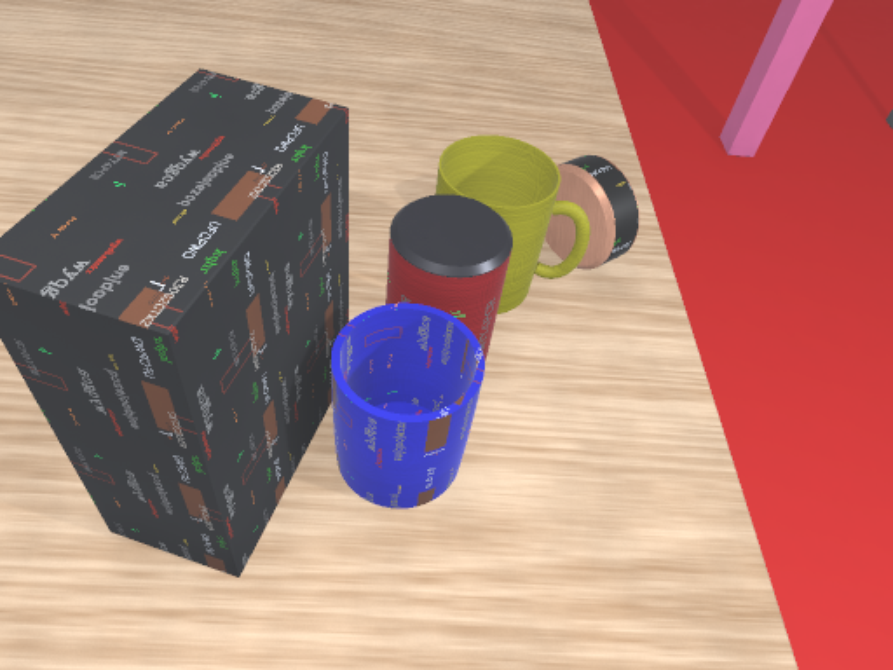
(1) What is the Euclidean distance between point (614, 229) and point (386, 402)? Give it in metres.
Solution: 0.211m
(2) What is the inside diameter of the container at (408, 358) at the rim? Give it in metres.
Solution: 0.072m
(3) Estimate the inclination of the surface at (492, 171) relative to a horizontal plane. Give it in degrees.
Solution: 90°
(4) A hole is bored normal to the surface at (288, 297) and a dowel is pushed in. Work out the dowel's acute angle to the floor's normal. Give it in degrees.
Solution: 90°
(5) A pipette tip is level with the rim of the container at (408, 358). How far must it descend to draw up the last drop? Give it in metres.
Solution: 0.087m
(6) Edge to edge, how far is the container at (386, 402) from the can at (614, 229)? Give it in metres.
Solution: 0.176m
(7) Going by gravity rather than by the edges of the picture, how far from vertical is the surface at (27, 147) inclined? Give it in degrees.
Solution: 90°
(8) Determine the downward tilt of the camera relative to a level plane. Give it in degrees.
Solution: 48°
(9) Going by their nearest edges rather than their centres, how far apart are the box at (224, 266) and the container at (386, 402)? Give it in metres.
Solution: 0.013m
